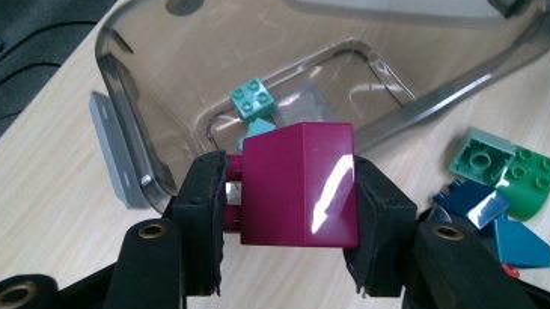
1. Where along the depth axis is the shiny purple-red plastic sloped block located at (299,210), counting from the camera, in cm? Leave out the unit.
8.9
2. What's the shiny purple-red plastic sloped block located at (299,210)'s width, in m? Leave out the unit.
0.034
